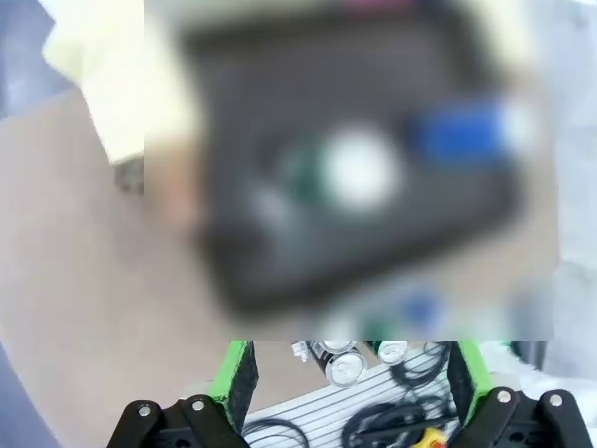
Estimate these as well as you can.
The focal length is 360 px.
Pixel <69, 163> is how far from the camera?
45.3 centimetres from the camera.
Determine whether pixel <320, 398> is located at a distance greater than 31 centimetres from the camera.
yes
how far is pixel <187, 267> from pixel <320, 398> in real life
It's about 47.7 centimetres.
